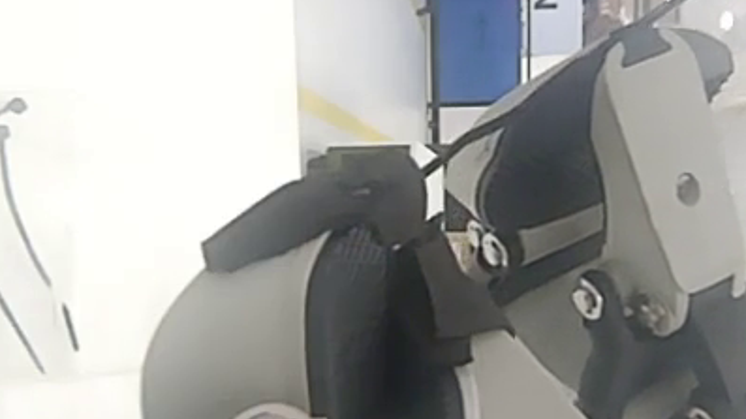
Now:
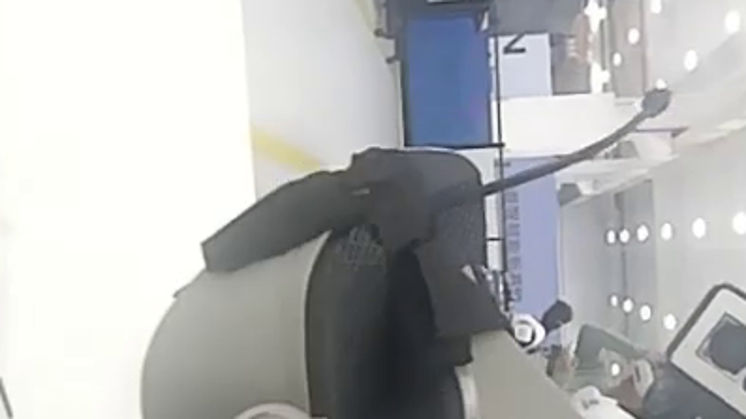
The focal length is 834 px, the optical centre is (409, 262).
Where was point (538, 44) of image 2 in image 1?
out of view
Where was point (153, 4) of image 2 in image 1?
out of view
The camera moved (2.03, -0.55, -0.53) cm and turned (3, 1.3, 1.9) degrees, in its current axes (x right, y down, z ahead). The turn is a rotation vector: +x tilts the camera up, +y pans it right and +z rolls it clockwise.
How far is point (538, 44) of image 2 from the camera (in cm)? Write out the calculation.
Match in image 1: out of view, so can't triangulate
Depth ≈ 656.4 cm
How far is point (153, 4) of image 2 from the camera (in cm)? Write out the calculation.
Match in image 1: out of view, so can't triangulate
Depth ≈ 53.0 cm
